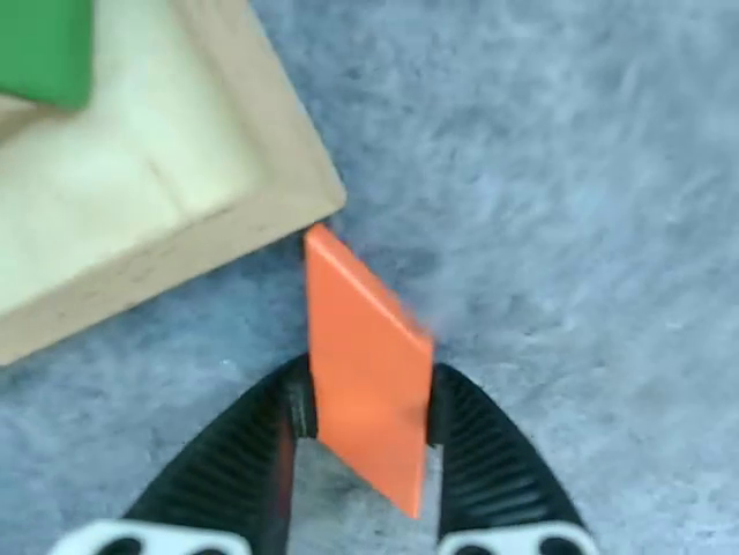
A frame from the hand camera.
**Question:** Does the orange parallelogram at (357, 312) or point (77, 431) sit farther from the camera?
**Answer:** point (77, 431)

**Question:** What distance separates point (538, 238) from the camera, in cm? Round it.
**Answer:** 10 cm

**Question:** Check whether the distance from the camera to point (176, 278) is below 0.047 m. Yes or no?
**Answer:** no

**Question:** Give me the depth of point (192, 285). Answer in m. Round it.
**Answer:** 0.11 m

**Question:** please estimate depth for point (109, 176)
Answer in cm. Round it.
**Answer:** 10 cm

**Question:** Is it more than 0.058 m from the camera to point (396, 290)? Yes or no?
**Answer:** yes

